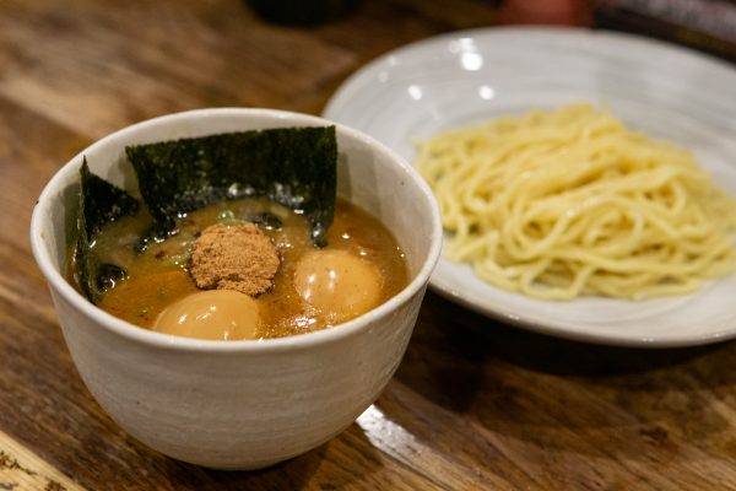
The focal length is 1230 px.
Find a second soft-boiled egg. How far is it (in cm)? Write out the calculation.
Location: (211, 316)
Edge pixels: (156, 320), (259, 314)
Span in pixels = sqrt((259 - 156)^2 + (320 - 314)^2) = 103 px
Real span ≈ 3.7 cm
Distance from the camera = focal length * real span / span in pixels = 1230 * 3.7 / 103 = 44.2 cm
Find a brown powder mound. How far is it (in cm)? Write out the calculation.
Location: (234, 259)
Edge pixels: (191, 254), (279, 263)
Span in pixels = sqrt((279 - 191)^2 + (263 - 254)^2) = 88 px
Real span ≈ 3.4 cm
Distance from the camera = focal length * real span / span in pixels = 1230 * 3.4 / 88 = 47.5 cm
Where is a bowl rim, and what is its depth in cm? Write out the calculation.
Location: (228, 346)
Edge pixels: (33, 243), (438, 247)
Span in pixels = sqrt((438 - 33)^2 + (247 - 243)^2) = 405 px
Real span ≈ 13.5 cm
Distance from the camera = focal length * real span / span in pixels = 1230 * 13.5 / 405 = 41.0 cm
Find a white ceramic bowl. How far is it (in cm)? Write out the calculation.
Location: (241, 373)
Edge pixels: (75, 355), (428, 274)
Span in pixels = sqrt((428 - 75)^2 + (355 - 274)^2) = 362 px
Real span ≈ 12.6 cm
Distance from the camera = focal length * real span / span in pixels = 1230 * 12.6 / 362 = 42.8 cm
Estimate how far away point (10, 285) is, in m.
0.57
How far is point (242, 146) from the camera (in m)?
0.51
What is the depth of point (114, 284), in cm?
46.6
